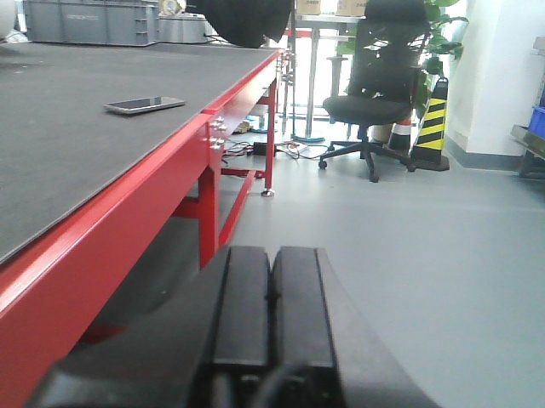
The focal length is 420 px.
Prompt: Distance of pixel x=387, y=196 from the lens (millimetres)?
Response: 2539

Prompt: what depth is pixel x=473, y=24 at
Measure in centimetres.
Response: 309.4

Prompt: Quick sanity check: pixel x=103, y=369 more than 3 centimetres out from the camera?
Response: yes

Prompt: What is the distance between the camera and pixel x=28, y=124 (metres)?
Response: 0.744

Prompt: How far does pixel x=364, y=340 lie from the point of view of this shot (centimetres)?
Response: 8.1

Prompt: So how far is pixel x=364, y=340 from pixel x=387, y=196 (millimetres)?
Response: 2566

